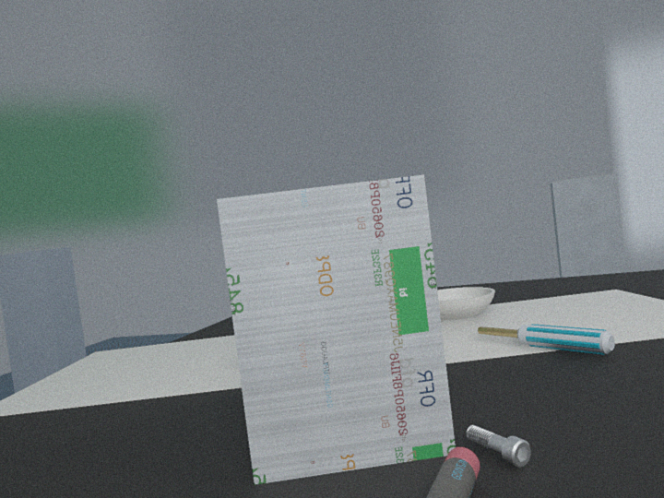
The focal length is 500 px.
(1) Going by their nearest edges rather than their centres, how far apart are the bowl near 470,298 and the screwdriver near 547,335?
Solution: 7.5 centimetres
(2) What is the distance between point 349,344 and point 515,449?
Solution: 8.9 centimetres
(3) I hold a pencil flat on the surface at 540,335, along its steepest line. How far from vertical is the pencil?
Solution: 22°
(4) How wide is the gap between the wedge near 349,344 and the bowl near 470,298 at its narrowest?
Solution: 16.0 centimetres
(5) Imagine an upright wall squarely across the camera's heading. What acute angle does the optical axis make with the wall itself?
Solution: 88°
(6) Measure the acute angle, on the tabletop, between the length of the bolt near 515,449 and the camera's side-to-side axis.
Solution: 62°
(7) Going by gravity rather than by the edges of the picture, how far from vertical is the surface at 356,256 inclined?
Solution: 0°
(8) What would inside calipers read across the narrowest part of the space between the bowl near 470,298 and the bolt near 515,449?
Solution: 28.4 centimetres
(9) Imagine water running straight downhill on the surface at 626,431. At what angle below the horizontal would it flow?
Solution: 0°
